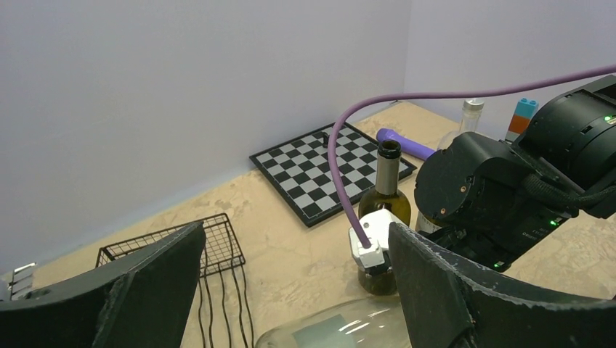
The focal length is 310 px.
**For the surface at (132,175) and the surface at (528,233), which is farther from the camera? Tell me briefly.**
the surface at (132,175)

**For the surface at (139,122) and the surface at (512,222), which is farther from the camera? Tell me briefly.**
the surface at (139,122)

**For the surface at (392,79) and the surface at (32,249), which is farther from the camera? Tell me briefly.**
the surface at (392,79)

